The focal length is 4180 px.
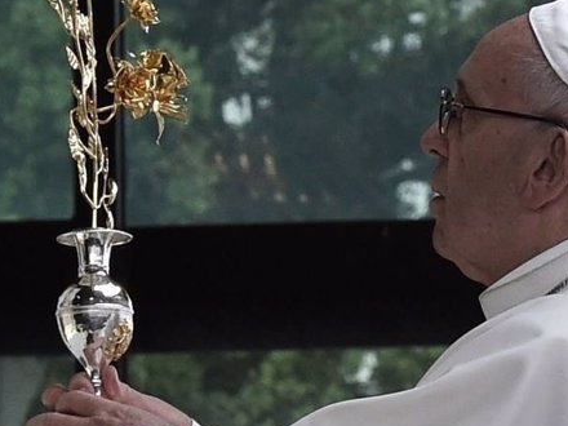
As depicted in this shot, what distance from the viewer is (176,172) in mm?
12647

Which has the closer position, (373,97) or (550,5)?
(550,5)

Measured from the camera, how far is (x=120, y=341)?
5817 millimetres

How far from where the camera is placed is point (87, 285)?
230 inches

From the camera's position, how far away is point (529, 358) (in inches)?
193

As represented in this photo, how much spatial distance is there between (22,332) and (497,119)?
7105 mm

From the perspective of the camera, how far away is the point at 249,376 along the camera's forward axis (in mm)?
12440

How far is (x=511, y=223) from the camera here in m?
5.29

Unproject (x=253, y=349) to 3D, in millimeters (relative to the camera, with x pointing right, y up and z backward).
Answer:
(-90, -405, -12432)

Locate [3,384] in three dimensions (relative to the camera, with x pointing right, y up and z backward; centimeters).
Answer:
(-84, -51, -1242)

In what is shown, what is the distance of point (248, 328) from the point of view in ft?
40.7

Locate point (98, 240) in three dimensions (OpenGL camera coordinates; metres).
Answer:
(-0.26, -0.04, -5.91)

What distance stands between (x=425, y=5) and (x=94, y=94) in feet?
22.3

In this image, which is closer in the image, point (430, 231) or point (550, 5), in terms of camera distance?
point (550, 5)

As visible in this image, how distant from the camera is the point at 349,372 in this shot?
40.5ft

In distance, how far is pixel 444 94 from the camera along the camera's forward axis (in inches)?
215

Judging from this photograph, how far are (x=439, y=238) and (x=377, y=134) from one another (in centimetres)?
728

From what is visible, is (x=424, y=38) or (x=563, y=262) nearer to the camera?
(x=563, y=262)

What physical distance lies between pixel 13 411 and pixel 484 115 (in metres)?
7.17

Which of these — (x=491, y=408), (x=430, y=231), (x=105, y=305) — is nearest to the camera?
(x=491, y=408)

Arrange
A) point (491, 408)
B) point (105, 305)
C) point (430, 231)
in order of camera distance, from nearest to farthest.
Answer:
point (491, 408), point (105, 305), point (430, 231)

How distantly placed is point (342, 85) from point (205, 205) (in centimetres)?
55

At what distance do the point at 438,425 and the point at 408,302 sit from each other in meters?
7.24
